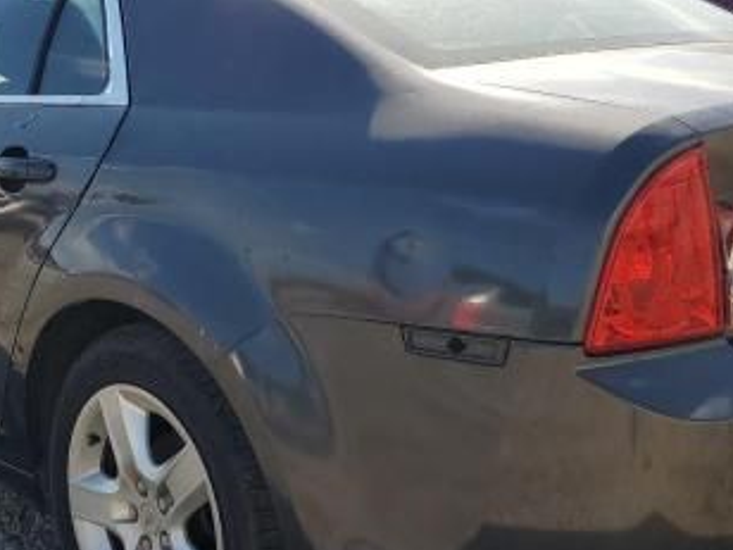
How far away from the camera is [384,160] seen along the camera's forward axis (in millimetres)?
2063

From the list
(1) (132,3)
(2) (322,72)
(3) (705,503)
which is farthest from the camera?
(1) (132,3)

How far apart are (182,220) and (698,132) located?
942mm

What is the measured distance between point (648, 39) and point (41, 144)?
4.31 feet

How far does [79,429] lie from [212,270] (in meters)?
0.61

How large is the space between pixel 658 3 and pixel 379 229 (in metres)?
1.37

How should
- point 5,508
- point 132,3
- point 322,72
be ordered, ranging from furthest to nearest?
point 5,508 > point 132,3 > point 322,72

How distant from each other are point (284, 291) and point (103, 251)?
0.50 m

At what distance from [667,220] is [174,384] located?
0.97 metres

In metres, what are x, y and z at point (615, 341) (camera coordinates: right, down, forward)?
(0.36, 0.10, 1.85)

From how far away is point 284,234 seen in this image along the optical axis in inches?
84.4

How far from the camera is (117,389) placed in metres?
2.52

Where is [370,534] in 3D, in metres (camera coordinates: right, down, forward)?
(0.01, 0.43, 2.08)

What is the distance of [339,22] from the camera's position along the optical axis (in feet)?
7.69

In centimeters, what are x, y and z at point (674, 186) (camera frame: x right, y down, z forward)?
(45, -13, 188)

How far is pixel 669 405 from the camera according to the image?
1819 mm

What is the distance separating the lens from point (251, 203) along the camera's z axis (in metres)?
2.22

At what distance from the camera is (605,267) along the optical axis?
1.84 meters

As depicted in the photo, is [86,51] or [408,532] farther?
[86,51]

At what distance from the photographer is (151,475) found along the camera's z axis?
8.15 ft

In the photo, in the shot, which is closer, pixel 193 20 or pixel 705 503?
pixel 705 503

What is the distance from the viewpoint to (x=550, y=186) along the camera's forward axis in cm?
188

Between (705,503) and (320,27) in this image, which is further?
(320,27)
